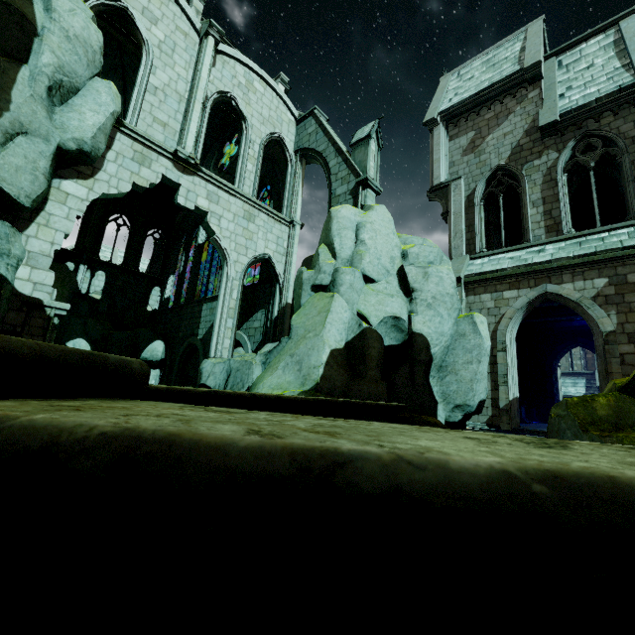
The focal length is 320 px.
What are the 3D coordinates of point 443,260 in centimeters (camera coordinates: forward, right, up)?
(1305, 516, 234)

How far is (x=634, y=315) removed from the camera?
10156 mm

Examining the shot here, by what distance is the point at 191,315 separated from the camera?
859 inches

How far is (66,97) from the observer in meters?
9.09

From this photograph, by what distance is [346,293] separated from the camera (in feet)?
34.2

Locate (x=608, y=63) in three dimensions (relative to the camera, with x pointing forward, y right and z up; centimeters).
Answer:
(1368, 1255, 1097)

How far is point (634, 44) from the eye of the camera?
13094 millimetres

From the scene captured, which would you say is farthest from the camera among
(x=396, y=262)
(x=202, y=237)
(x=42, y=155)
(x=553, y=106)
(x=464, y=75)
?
(x=202, y=237)

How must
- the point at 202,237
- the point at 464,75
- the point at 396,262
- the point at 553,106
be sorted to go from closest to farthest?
the point at 396,262
the point at 553,106
the point at 464,75
the point at 202,237

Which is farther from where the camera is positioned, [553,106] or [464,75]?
[464,75]

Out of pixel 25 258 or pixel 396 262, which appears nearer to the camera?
pixel 25 258

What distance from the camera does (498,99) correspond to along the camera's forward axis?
1571 cm

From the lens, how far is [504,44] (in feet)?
59.6

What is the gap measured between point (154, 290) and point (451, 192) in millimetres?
23426

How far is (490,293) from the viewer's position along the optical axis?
1328 cm

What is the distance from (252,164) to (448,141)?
1064cm

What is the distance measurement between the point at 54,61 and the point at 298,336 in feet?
32.7

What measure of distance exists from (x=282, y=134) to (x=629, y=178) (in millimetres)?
14828

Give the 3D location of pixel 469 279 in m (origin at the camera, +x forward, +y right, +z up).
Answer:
(13.80, 6.62, 1.66)

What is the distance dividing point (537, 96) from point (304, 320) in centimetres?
1523

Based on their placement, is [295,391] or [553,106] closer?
[295,391]

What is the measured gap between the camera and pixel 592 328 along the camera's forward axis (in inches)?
429

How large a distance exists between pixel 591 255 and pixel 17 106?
1762cm
